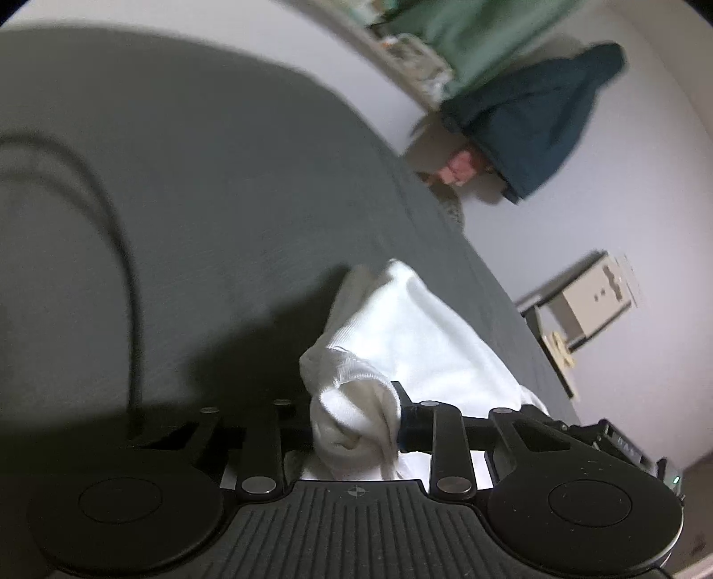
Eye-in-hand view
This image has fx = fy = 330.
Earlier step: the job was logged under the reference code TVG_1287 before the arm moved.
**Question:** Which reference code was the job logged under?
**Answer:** The job was logged under the reference code TVG_1287.

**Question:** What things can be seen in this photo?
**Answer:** There is a white cloth, a dark grey surface, a dark cable-like curve, a dark blue garment on the wall, some green fabric, a small pinkish item, a beige boxy object and the black gripper.

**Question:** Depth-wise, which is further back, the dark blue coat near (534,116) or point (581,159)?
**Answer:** point (581,159)

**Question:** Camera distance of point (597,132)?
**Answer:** 119.0 cm

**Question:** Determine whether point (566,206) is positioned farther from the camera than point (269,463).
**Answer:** yes

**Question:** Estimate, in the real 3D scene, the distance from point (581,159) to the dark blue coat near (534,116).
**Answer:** 51.7 cm

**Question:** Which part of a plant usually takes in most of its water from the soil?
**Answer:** The roots usually take in most of a plant's water.

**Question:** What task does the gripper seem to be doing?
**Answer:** It seems to be handling a white cloth, perhaps to fold it or pick it up.

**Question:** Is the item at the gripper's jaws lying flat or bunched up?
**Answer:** It is bunched up and creased.

